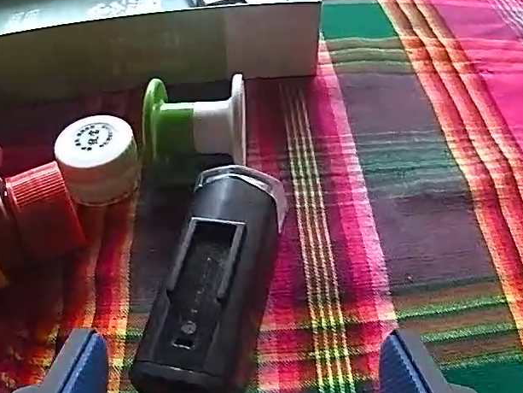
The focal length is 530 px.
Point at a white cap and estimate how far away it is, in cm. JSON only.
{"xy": [96, 153], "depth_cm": 16.0}
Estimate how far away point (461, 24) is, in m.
0.240
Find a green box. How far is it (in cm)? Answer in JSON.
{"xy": [71, 51], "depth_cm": 19.0}
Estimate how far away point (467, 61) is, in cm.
21.8
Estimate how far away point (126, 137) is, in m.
0.165
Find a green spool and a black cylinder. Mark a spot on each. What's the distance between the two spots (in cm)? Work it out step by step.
Green spool: pixel (195, 123), depth ≈ 16.3 cm
Black cylinder: pixel (207, 290), depth ≈ 12.5 cm
Difference across the image ≈ 4.6 cm
Depth difference = 16.3 - 12.5 = 3.8 cm
Straight-line distance = sqrt(difference across the image^2 + depth difference^2) = sqrt(4.6^2 + 3.8^2) = 6.0 cm
